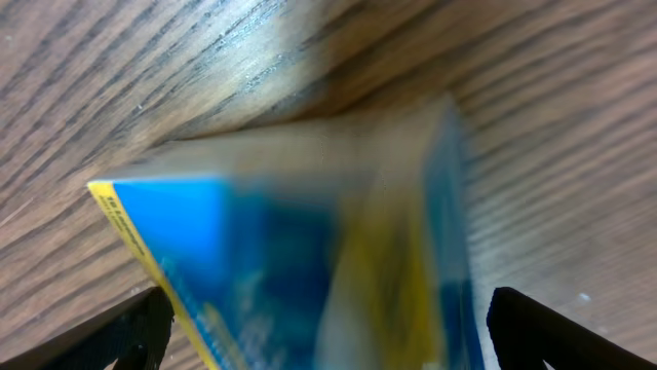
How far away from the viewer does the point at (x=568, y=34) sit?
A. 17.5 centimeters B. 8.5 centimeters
B. 8.5 centimeters
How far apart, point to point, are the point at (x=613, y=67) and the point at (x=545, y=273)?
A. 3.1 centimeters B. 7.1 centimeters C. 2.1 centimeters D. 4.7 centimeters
B. 7.1 centimeters
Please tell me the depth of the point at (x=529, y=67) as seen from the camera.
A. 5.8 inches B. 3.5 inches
B. 3.5 inches
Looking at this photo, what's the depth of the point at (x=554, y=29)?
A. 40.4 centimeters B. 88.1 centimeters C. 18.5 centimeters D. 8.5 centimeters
D. 8.5 centimeters
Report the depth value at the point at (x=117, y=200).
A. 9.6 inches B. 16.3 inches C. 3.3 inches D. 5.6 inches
C. 3.3 inches
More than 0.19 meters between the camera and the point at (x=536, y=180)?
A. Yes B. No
B. No
